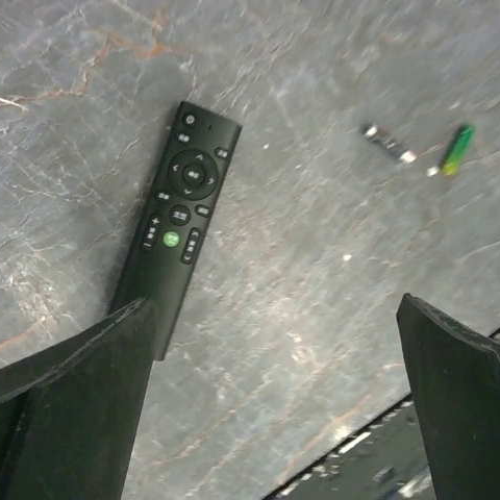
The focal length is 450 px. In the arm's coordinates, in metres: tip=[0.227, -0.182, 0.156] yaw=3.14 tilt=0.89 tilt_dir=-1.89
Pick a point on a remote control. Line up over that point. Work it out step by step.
Remote control: pixel (198, 150)
Spot straight below the gripper: (197, 272)
Offset right in the image ≈ -0.002 m
Offset up in the image ≈ 0.073 m
Image right, in the arm's axes = (cos(yaw), sin(yaw)) = (cos(3.14), sin(3.14)) = (-1.000, 0.002)
Image up, in the arm's axes = (-sin(yaw), cos(yaw)) = (-0.002, -1.000)
Move = offset right × image right + offset up × image up = -0.002 × (-1.000, 0.002) + 0.073 × (-0.002, -1.000) = (0.002, -0.073) m
Target = tip + move = (0.227, -0.182) + (0.002, -0.073) = (0.229, -0.255) m
Distance to move = √(0.002² + (-0.073)²) = 0.073 m
Lined up before moving (within 0.02 m)? 0.073 ≥ 0.02, so no
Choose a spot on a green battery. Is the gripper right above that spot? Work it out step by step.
Green battery: pixel (456, 151)
Spot straight below the gripper: (197, 272)
Offset right in the image ≈ 0.199 m
Offset up in the image ≈ 0.087 m
Image right, in the arm's axes = (cos(yaw), sin(yaw)) = (cos(3.14), sin(3.14)) = (-1.000, 0.002)
Image up, in the arm's axes = (-sin(yaw), cos(yaw)) = (-0.002, -1.000)
Move = offset right × image right + offset up × image up = 0.199 × (-1.000, 0.002) + 0.087 × (-0.002, -1.000) = (-0.199, -0.087) m
Target = tip + move = (0.227, -0.182) + (-0.199, -0.087) = (0.028, -0.269) m
Distance to move = √((-0.199)² + (-0.087)²) = 0.217 m
Lined up (within 0.02 m)? 0.217 ≥ 0.02, so no
